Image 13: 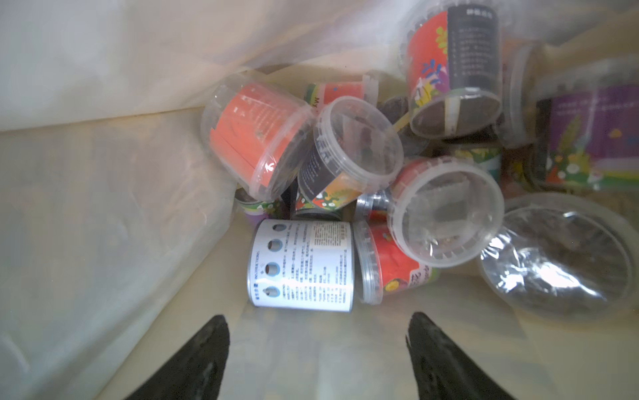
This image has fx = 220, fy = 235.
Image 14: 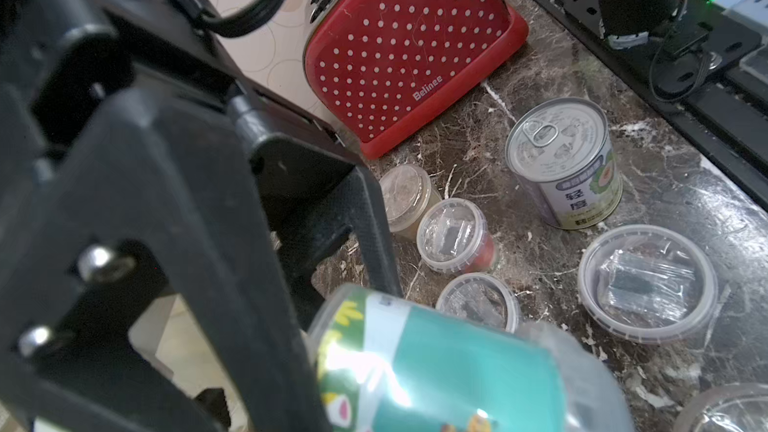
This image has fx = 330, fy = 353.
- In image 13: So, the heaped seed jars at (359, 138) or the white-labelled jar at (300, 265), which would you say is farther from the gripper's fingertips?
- The heaped seed jars.
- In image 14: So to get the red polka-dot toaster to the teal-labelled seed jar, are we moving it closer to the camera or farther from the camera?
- Closer.
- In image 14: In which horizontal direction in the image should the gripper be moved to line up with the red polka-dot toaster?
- Right.
